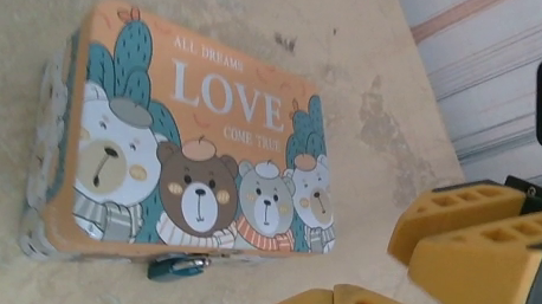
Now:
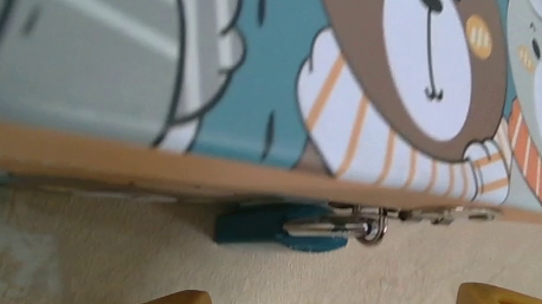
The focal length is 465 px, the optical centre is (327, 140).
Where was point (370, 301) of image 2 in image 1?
[217, 296]
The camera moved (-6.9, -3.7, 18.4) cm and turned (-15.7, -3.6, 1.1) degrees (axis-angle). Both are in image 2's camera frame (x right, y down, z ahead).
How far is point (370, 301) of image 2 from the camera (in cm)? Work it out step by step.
In image 1: (217, 296)
Lens distortion: small
With the camera's turn undone = (217, 296) rotated by (15.7, 3.6, -1.1) degrees = (254, 164)
Disparity in y = 164 − 301 = -137 px
Pixels from centre = 164 − 140 = 24 px
Depth = (focal length × move down − pixels from centre × move ahead) ÷ disparity = (465 × (-3.7) − 24 × 18.4) ÷ (-137) = (-1720.5 − 441.6) ÷ (-137) = -2162.1 ÷ (-137) = 15.8 cm
